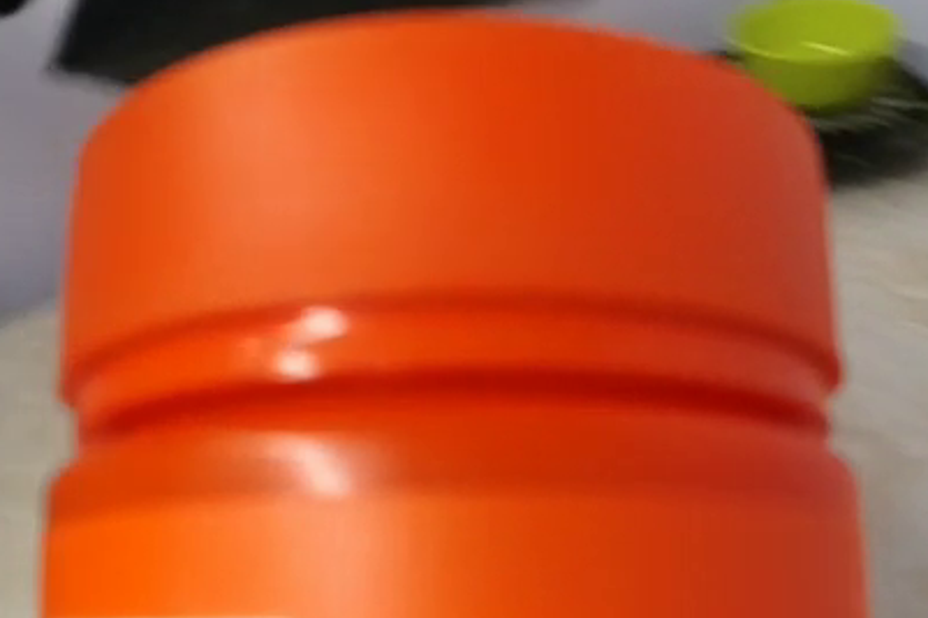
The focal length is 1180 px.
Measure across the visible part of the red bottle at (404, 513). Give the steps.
Actual size ≈ 4.4 cm
Opposite edges: (47, 513), (857, 513)
Size in pixels = 857 − 47 = 810 px
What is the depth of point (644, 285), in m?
0.054
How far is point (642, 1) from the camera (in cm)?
85.8
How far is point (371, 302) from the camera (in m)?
0.052
